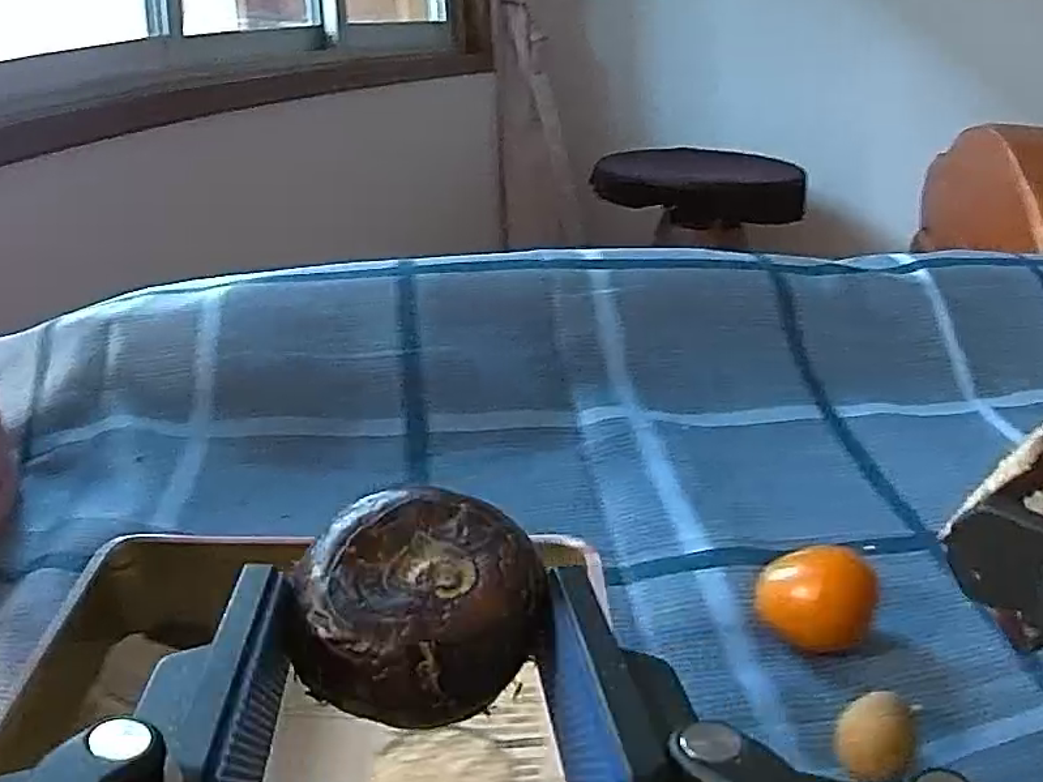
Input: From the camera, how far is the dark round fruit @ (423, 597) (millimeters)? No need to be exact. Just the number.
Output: 108
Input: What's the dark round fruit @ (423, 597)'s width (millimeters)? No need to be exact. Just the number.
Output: 36
